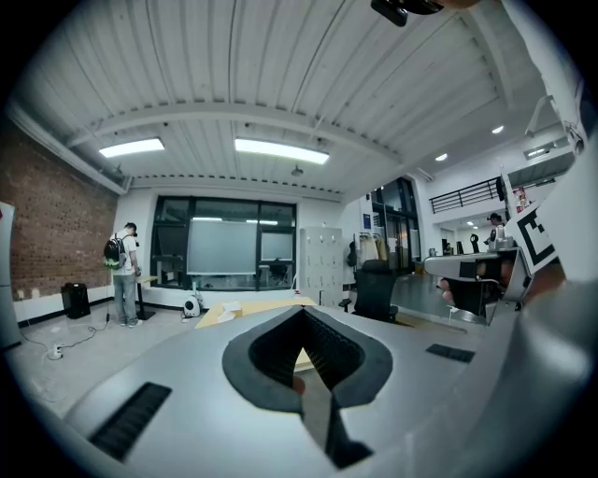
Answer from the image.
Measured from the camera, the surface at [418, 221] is 5.405 m away.
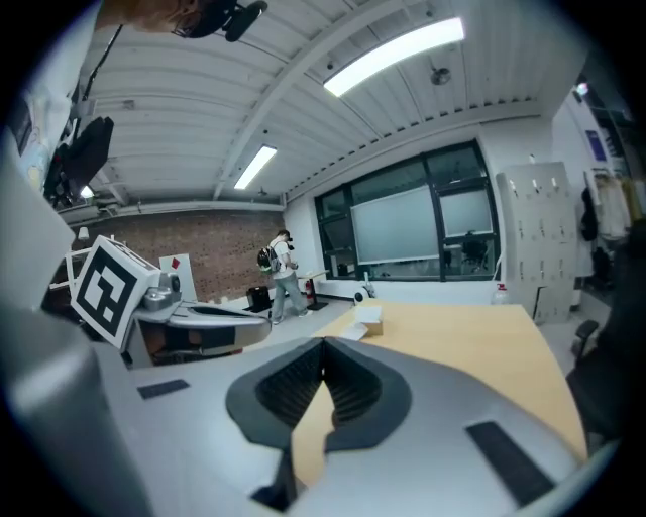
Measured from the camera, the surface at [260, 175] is 2.606 m away.
